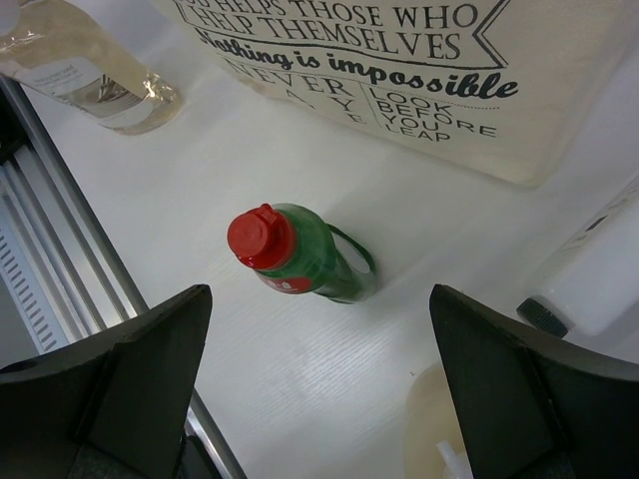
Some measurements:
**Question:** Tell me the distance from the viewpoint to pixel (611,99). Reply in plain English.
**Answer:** Maybe 33.1 cm.

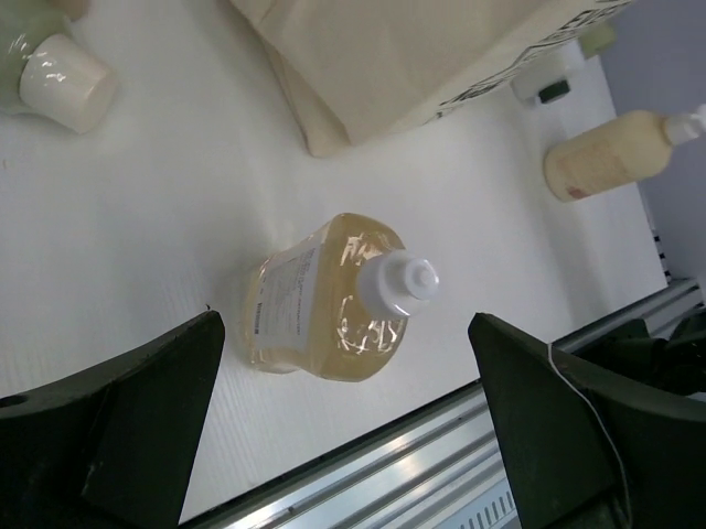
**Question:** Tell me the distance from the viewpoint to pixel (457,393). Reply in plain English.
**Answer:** Maybe 42.1 cm.

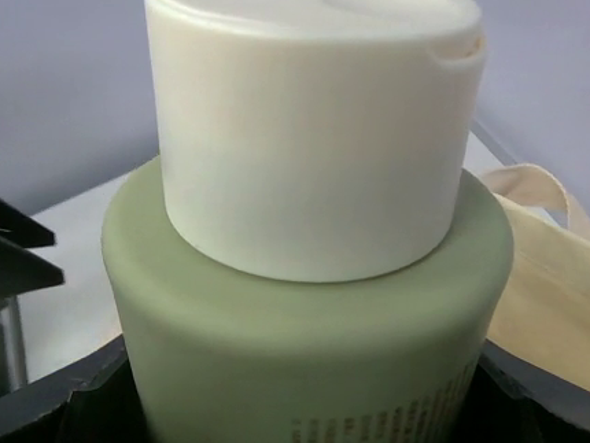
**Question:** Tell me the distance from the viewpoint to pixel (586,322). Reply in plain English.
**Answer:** Maybe 29.3 cm.

